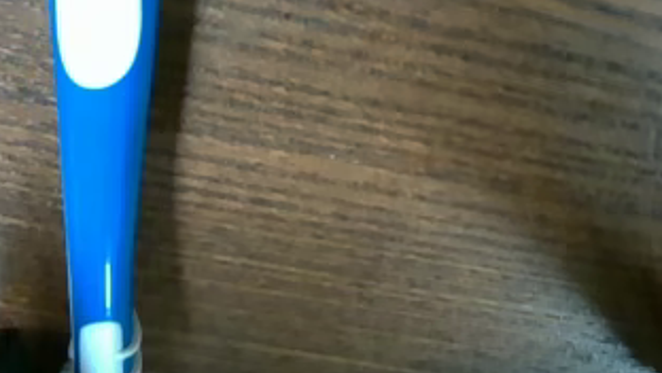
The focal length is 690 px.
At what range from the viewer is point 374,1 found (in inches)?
2.80

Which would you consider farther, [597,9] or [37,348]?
[37,348]

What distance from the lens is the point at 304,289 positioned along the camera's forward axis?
0.304 feet

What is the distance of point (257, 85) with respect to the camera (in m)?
0.08

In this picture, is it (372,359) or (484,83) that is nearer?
(484,83)

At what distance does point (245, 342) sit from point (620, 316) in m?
0.05

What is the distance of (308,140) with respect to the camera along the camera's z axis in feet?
0.27

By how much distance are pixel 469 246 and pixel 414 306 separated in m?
0.01

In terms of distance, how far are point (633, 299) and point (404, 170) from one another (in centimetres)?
3.7

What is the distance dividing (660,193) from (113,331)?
68mm

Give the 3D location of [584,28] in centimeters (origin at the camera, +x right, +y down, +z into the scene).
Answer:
(2.7, -1.7, 7.2)

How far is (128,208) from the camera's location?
0.07 metres

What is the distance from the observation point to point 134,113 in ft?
0.23

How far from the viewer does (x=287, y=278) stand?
92 mm

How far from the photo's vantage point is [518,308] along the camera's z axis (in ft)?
0.31

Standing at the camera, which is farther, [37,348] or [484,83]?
[37,348]

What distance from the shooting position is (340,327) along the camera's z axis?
0.10 meters

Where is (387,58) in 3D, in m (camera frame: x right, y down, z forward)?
(0.006, -0.014, 0.075)

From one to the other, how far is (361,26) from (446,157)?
0.063 ft

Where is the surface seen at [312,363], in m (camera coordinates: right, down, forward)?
(-0.002, 0.025, 0.100)
